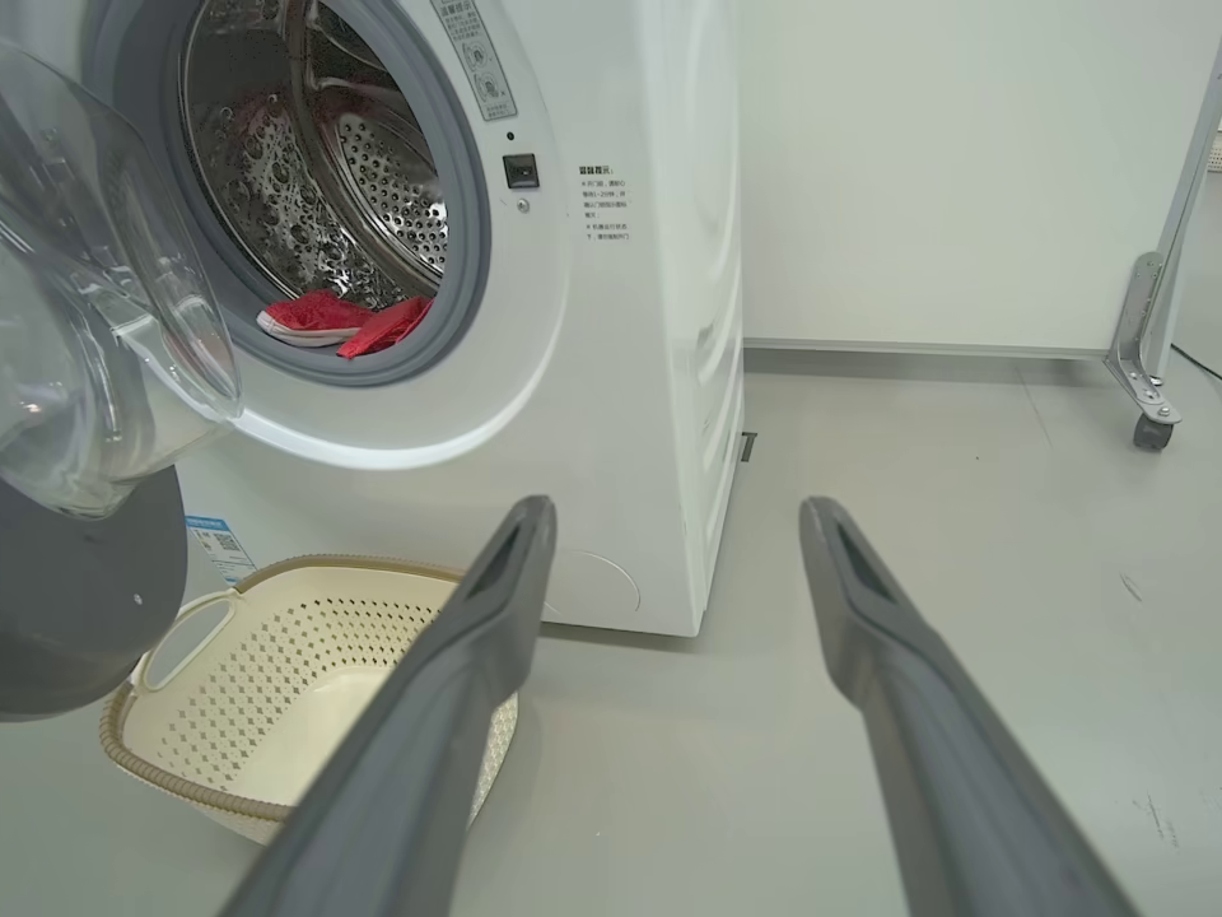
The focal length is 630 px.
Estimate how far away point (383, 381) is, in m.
0.499
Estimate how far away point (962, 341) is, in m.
0.924
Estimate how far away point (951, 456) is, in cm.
81.1
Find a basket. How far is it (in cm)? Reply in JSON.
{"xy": [225, 730], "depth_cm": 51.3}
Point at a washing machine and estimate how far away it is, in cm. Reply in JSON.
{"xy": [463, 154], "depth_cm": 38.1}
